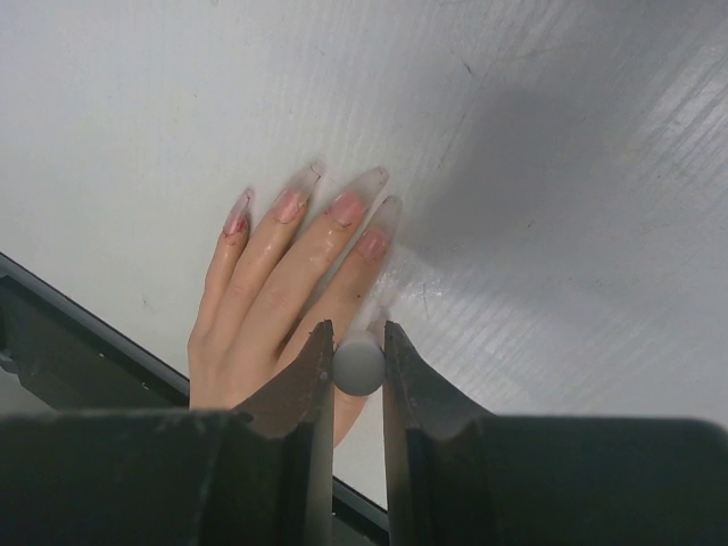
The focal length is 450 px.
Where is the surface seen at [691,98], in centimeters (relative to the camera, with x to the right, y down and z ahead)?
(7.8, -4.3, 10.5)

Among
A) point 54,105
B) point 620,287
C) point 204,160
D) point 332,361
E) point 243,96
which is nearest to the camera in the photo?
point 332,361

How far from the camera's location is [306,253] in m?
0.16

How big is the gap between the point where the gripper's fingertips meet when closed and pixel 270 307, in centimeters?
4.3

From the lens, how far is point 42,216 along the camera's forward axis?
0.821 feet

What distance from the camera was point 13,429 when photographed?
34 millimetres

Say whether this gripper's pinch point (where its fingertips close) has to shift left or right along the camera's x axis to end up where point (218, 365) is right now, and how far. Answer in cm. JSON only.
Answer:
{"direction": "left", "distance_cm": 6.2}

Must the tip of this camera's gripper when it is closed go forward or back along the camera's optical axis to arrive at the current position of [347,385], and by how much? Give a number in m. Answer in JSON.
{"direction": "back", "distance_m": 0.027}

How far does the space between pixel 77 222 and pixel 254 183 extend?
0.426 ft

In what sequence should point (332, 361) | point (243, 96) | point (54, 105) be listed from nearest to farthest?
point (332, 361) < point (243, 96) < point (54, 105)

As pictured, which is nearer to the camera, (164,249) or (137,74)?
(137,74)

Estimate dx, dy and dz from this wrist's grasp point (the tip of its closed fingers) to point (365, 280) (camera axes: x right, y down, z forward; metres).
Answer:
(0.001, -0.017, 0.011)

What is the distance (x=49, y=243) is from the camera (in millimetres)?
263

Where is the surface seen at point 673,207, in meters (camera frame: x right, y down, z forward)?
(0.083, -0.019, 0.118)

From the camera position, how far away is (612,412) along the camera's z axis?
15.7cm

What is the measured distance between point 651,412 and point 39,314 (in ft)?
1.21

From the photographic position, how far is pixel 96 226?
23.3 cm

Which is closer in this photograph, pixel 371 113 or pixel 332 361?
pixel 332 361

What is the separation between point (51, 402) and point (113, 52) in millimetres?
338

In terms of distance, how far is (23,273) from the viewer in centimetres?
30.0

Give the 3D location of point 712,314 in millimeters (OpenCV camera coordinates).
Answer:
(100, 10, 127)

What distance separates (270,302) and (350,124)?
7.3cm

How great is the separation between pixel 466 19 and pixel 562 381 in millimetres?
122

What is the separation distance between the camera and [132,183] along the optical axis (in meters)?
0.20

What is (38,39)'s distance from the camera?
18.3 centimetres

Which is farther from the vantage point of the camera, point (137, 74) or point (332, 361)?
point (137, 74)

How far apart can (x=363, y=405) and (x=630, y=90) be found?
0.15 meters
